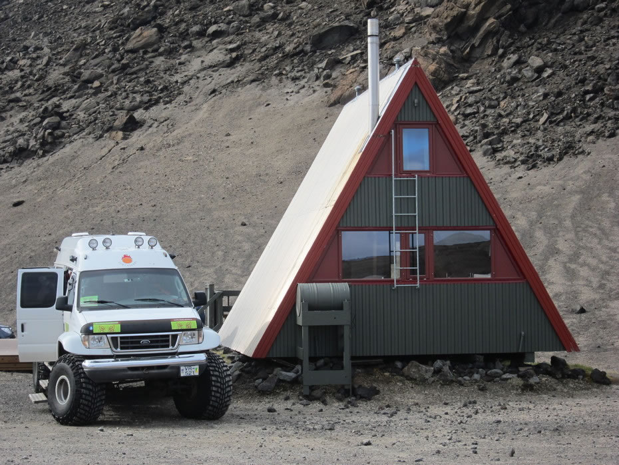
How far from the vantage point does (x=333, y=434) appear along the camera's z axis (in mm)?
12836

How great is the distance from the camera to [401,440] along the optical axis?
12359mm

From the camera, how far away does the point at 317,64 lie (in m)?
64.3

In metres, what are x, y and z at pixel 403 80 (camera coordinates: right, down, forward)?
(2.03, -3.27, 18.06)

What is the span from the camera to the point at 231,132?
195ft

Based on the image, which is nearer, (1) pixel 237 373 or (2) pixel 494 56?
(1) pixel 237 373

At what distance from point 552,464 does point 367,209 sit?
840cm

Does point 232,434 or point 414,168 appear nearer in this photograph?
point 232,434

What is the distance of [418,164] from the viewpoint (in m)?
18.3

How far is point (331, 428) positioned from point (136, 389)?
3.63 m

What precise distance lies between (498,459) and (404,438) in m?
2.05

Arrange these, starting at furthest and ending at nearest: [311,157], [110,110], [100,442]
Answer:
[110,110] > [311,157] > [100,442]

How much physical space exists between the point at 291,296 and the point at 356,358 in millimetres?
2114

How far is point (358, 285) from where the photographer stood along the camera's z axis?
1773 cm

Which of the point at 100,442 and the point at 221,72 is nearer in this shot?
the point at 100,442

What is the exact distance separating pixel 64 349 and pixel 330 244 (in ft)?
20.1

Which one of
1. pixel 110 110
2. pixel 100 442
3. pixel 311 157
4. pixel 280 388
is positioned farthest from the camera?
pixel 110 110

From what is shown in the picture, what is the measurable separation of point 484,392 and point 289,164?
123 ft

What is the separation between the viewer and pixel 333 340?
57.9 ft

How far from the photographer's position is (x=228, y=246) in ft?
145

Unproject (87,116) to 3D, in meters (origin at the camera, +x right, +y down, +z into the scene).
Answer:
(-16.99, -8.84, 64.00)

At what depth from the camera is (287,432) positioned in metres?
12.9

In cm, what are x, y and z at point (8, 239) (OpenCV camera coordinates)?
(-1756, 41, 4884)
